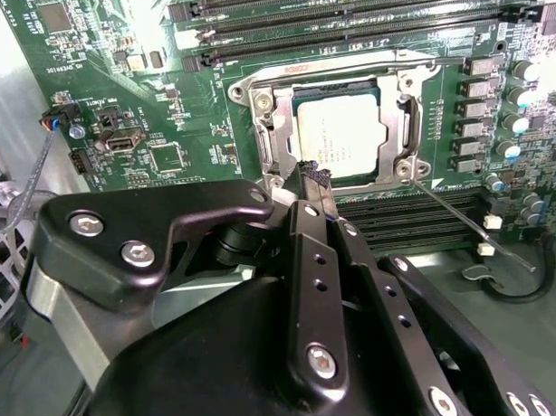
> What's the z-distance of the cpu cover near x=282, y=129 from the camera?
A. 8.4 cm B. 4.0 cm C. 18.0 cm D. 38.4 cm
C
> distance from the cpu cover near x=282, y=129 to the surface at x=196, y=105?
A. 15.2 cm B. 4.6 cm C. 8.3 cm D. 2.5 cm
B
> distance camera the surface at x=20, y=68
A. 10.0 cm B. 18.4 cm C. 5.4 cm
B
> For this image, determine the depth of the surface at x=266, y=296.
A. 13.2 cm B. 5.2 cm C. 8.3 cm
C
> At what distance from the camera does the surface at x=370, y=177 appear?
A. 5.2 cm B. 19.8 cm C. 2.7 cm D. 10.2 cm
B
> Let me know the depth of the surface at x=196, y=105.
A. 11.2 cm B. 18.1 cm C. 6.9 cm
B
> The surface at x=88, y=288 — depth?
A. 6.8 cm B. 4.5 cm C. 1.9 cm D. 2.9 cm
A
